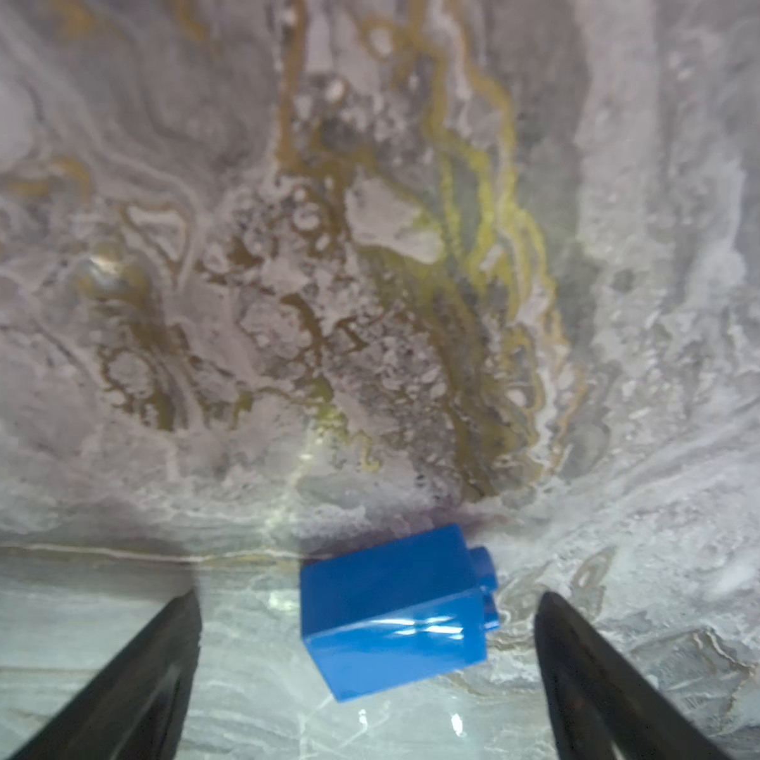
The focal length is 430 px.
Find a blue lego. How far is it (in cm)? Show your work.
Location: (399, 613)
Edge pixels: (302, 639), (497, 585)
Apparent size = √((497 - 302)² + (639 - 585)²) = 202 px
Actual size ≈ 4.3 cm
Distance from the camera = focal length · actual size / apparent size = 430 · 4.3 / 202 = 9.2 cm
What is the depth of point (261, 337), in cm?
6.8
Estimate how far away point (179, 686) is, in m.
0.086
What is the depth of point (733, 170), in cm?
6.6
